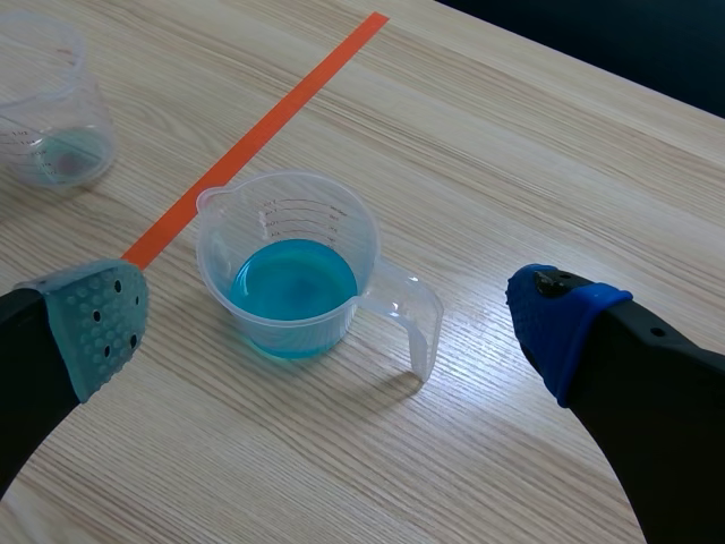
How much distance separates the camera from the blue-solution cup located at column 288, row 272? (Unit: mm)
I'd say 286 mm.
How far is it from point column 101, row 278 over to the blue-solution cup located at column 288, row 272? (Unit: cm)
They're about 19.5 cm apart.
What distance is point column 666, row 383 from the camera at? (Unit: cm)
Point column 666, row 383 sits about 6.8 cm away.
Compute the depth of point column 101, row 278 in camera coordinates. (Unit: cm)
9.1 cm or so.
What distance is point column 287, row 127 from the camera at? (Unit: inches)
Its depth is about 15.1 in.
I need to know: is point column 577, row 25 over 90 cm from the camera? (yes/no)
no
